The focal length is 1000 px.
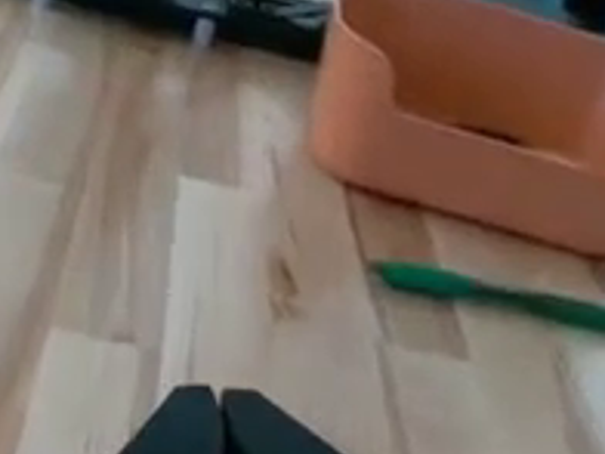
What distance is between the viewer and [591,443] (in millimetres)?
412

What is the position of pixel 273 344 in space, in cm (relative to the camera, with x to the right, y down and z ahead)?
(-1.3, 4.7, 39.9)

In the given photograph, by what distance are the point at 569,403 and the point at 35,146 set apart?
0.868 feet

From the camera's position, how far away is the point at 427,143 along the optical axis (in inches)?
20.51

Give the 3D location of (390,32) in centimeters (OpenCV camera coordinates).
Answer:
(4.9, -11.7, 62.4)

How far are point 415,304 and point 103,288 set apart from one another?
0.476 ft

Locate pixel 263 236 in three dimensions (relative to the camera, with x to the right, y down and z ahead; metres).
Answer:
(-0.020, 0.005, 0.469)

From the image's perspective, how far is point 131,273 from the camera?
0.407m

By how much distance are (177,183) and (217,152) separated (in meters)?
0.049

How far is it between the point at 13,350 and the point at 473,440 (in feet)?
0.574

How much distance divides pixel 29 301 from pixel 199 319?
0.222 feet

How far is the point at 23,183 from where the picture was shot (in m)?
0.439

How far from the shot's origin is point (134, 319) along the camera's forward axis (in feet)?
1.249

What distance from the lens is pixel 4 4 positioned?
61.0 centimetres

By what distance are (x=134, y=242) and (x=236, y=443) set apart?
34.7 centimetres

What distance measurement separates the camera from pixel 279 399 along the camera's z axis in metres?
0.369

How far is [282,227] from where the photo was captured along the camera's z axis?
0.480m

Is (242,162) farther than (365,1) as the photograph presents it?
No

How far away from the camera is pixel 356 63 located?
51.6 cm
